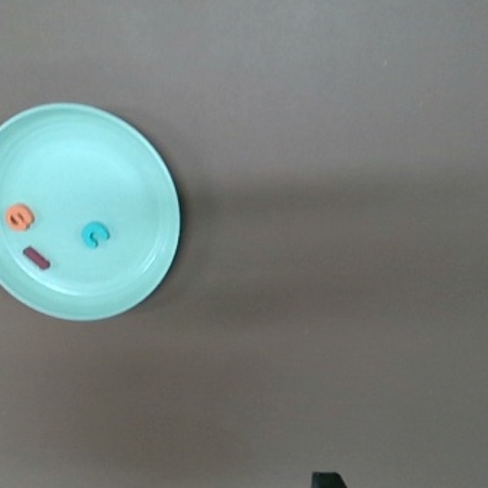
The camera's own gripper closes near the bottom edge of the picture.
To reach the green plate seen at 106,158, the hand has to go left.
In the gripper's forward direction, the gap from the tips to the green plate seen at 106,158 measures 351 millimetres.
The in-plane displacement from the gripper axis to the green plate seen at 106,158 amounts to 58 millimetres left and 134 millimetres up.
